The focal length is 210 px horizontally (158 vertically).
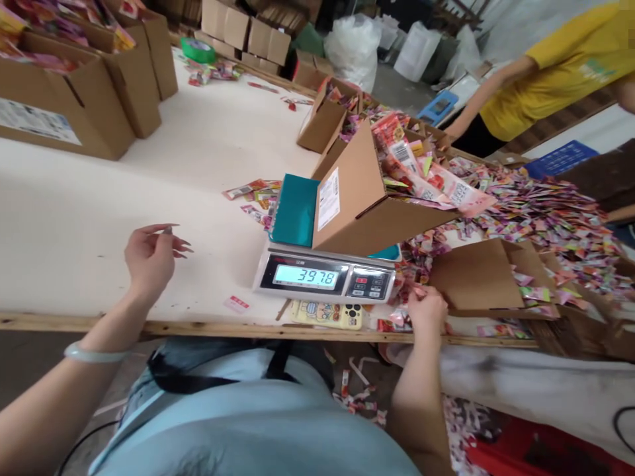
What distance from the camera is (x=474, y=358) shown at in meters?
0.714

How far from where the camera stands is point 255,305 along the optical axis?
0.383 m

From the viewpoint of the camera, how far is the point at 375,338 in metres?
0.406

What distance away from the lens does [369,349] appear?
3.537ft

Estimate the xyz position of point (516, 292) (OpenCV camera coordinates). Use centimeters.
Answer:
(36.3, 13.2, 39.2)

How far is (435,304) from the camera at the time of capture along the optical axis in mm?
414

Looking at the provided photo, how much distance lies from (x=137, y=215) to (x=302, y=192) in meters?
0.327

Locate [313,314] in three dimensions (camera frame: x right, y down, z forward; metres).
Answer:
(-0.008, 0.192, 0.403)

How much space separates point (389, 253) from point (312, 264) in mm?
159

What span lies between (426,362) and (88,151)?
2.624 ft

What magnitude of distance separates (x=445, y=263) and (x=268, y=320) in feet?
1.484

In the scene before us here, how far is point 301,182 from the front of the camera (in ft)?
1.429

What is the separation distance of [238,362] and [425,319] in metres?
0.335

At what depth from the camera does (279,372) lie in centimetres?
32.0

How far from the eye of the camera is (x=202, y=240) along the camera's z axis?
0.428m

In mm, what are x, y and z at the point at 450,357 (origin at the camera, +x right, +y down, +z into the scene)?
(476, 565, 768)

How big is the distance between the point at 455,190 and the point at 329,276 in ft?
0.868

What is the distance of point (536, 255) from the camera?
485 mm
